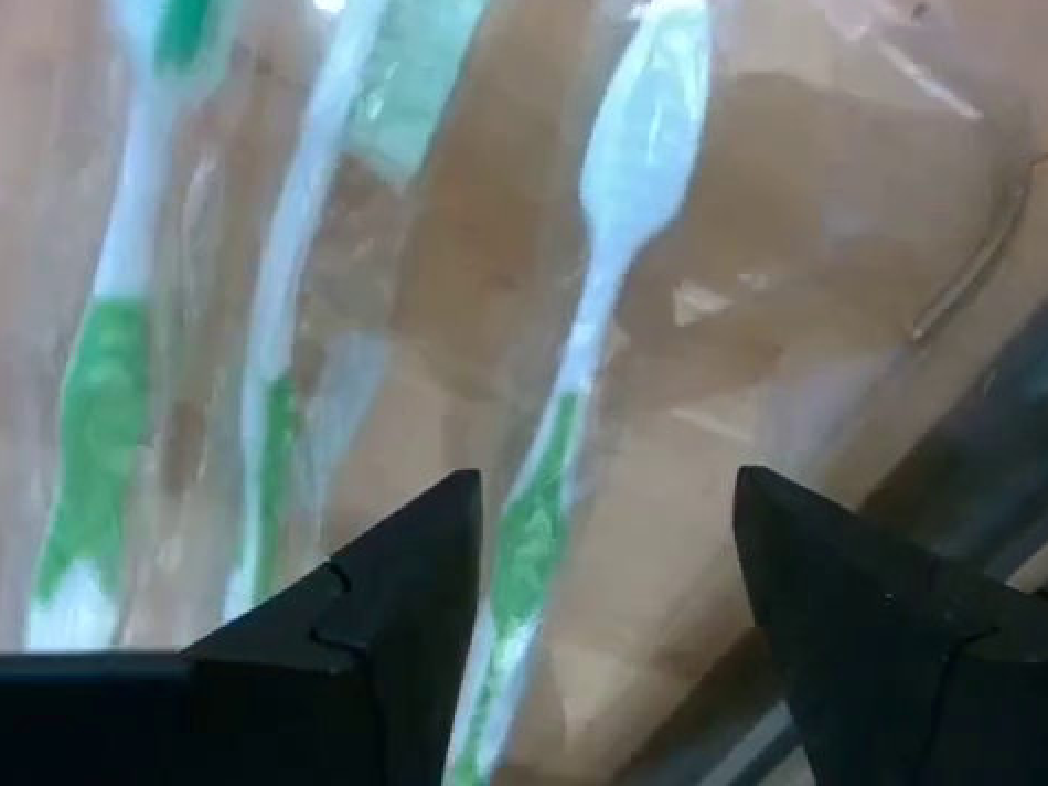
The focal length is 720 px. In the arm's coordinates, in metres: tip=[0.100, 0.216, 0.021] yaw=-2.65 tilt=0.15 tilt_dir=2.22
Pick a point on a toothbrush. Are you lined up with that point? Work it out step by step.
Toothbrush: at (645, 137)
Going straight down, the gripper lands at: (610, 409)
Error right in the image ≈ 0.003 m
Error up in the image ≈ 0.048 m
Image right, in the arm's axes = (cos(yaw), sin(yaw)) = (cos(-2.65), sin(-2.65)) = (-0.882, -0.472)
Image up, in the arm's axes = (-sin(yaw), cos(yaw)) = (0.472, -0.882)
Move = error right × image right + error up × image up = 0.003 × (-0.882, -0.472) + 0.048 × (0.472, -0.882) = (0.020, -0.044) m
New position = tip + move = (0.100, 0.216) + (0.020, -0.044) = (0.120, 0.172) m
Distance to move = √(0.020² + (-0.044)²) = 0.048 m
Lined up (within 0.02 m)? 0.048 ≥ 0.02, so no
